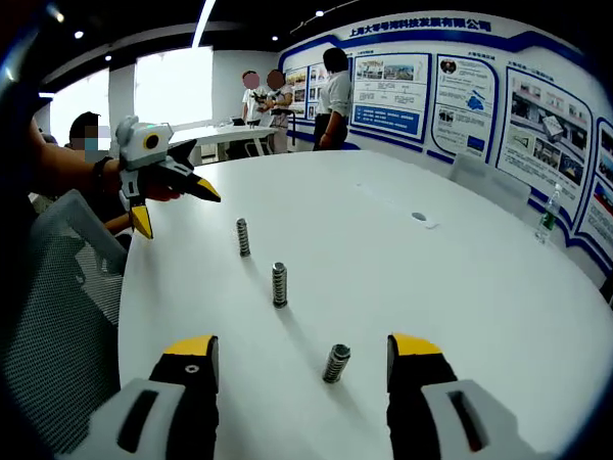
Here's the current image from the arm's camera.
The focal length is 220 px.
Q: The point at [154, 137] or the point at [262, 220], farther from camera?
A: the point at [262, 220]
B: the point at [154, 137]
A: A
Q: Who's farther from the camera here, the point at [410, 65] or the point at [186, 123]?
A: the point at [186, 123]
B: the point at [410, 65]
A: A
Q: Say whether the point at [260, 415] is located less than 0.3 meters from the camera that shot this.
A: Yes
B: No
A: A
